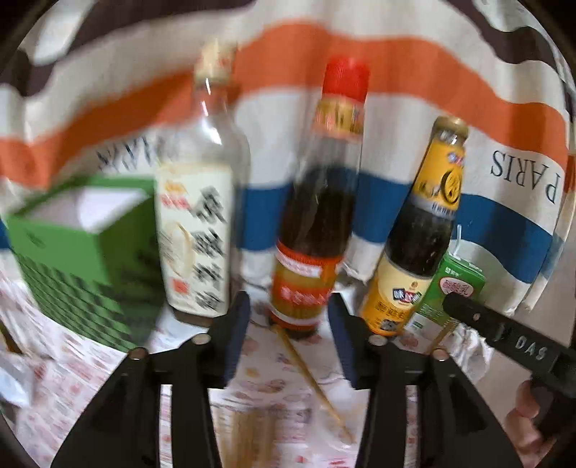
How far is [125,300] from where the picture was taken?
0.129 m

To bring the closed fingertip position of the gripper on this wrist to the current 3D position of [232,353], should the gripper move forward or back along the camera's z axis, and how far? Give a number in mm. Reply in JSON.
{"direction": "back", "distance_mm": 55}

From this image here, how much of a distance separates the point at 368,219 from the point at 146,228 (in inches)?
8.02

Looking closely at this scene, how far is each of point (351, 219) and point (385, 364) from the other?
132 millimetres

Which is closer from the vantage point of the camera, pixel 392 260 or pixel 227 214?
pixel 227 214

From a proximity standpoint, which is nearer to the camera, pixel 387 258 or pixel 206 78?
pixel 206 78

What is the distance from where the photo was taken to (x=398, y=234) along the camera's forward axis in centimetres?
19.5

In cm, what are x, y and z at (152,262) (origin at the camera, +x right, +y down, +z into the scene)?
(-12.2, 2.0, 17.5)

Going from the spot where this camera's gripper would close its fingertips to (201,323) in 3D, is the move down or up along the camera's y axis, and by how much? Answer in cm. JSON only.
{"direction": "down", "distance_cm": 5.3}

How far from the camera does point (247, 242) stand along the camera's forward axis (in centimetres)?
21.2

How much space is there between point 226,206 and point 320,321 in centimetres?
15.5

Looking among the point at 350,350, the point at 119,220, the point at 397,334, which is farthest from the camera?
the point at 397,334

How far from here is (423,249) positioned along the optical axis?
17.6 centimetres

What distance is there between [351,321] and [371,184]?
0.483 feet

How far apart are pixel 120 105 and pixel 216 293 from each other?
21.9 cm

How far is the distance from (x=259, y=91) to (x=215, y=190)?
0.281 feet

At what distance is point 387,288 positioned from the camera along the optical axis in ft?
0.678

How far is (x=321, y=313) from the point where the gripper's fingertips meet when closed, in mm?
101

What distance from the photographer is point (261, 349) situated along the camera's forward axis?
0.202 metres

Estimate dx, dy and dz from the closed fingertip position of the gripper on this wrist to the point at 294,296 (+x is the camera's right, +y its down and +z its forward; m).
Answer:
(0.007, 0.016, 0.068)

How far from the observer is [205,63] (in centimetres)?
10.9

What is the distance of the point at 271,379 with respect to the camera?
189mm

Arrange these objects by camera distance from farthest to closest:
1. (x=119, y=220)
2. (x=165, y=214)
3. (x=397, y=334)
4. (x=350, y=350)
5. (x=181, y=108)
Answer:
(x=397, y=334)
(x=181, y=108)
(x=165, y=214)
(x=119, y=220)
(x=350, y=350)

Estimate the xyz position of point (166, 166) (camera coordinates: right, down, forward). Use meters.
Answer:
(-0.085, -0.052, 0.134)

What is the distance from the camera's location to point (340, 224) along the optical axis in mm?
172

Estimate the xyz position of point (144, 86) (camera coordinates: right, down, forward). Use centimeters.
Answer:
(-14.3, -15.5, 14.8)
